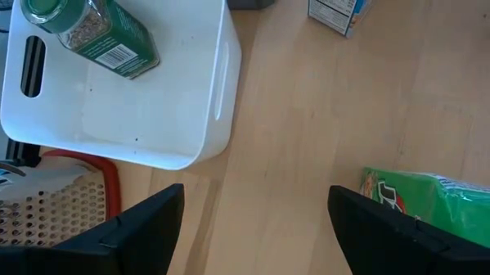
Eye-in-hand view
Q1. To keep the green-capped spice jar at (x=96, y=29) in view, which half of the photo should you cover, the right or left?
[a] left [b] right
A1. b

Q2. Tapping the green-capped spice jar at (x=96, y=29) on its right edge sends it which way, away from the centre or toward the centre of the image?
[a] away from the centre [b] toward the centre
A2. a

